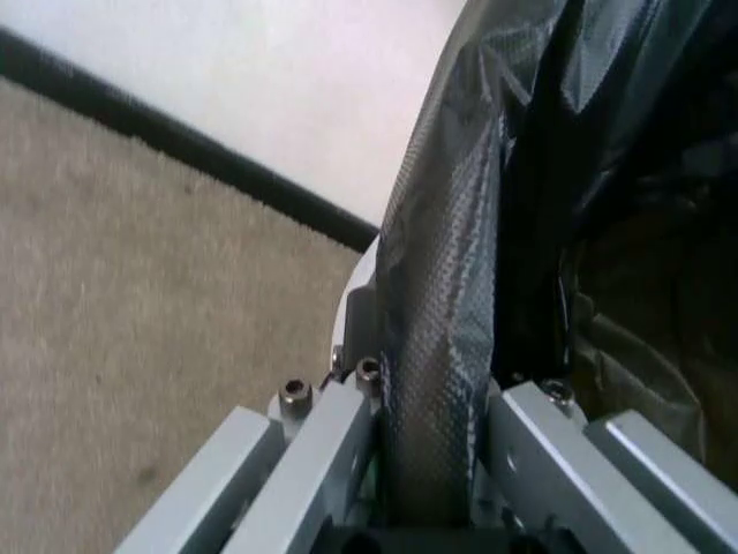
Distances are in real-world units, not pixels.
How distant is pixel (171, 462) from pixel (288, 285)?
About 0.228 meters

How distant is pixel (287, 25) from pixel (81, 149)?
About 0.282 meters

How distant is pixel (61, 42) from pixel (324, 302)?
About 0.391 meters

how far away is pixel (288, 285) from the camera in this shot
About 0.544 meters

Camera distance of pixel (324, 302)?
About 0.568 meters

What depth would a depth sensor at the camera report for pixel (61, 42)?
About 0.416 meters

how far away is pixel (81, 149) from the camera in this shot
About 0.452 meters

